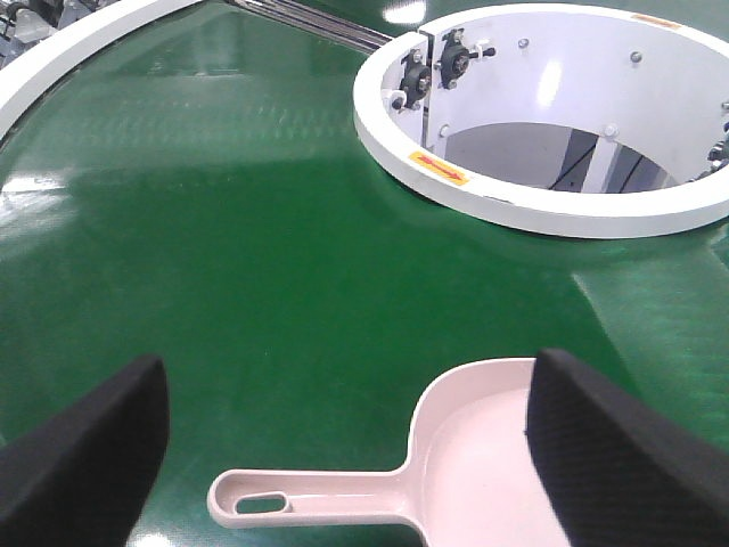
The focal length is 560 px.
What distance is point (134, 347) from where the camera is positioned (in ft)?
1.709

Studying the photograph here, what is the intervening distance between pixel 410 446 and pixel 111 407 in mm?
314

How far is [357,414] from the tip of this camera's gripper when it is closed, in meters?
0.362

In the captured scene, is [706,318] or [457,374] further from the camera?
[706,318]

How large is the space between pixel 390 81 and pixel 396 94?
3.3cm

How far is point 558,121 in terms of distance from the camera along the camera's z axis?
1.107 m

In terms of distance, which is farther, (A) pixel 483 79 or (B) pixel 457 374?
(A) pixel 483 79

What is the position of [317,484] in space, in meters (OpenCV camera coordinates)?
(-0.018, 0.143, 0.349)

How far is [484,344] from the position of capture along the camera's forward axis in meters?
0.515

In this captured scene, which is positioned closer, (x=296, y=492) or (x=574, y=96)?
(x=296, y=492)

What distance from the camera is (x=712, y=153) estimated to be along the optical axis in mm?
814

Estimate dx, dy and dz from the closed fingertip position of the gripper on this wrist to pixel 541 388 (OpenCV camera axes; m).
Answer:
(0.042, -0.001, 0.002)

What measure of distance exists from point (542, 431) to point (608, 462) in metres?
0.029

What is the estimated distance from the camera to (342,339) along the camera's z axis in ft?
1.717

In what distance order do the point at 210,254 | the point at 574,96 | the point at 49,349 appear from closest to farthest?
1. the point at 49,349
2. the point at 210,254
3. the point at 574,96

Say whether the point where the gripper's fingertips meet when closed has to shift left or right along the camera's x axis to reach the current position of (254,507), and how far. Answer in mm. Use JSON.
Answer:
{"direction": "left", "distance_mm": 58}

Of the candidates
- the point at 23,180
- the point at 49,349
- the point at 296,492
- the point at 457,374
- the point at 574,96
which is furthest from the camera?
the point at 574,96

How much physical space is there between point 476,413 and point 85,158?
0.591 meters

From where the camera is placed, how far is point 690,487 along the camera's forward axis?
2.87 inches

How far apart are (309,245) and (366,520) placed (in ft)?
1.083

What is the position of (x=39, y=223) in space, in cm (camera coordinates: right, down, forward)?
(-35.2, -3.2, 65.2)

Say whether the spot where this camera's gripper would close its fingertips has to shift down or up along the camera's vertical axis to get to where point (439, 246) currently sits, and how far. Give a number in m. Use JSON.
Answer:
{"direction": "up", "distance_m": 0.035}

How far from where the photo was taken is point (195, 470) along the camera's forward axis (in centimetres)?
43.4

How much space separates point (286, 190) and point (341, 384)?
11.39 inches

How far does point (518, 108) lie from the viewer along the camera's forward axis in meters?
1.104

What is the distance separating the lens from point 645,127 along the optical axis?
1.011 metres

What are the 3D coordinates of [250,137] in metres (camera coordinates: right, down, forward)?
(-0.136, -0.160, 0.788)
